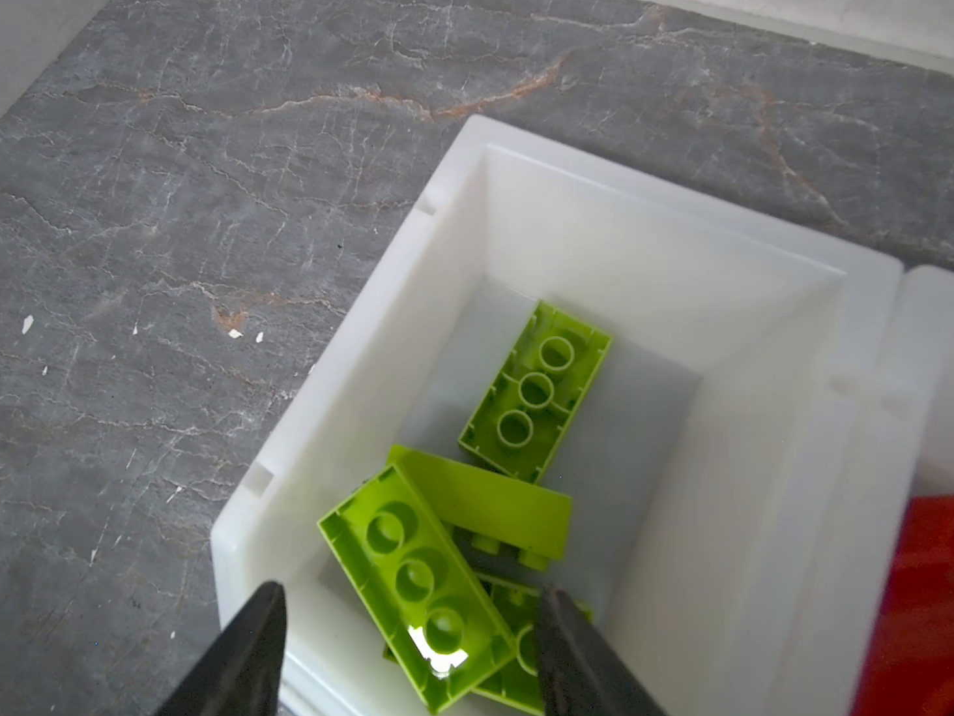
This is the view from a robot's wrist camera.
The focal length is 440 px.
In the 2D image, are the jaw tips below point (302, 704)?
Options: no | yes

no

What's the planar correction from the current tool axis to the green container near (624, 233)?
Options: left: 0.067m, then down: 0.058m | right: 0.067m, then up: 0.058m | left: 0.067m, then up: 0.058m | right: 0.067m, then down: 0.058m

right: 0.067m, then up: 0.058m

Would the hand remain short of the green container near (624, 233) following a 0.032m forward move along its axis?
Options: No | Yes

Yes

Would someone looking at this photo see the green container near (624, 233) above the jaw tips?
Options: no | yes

yes

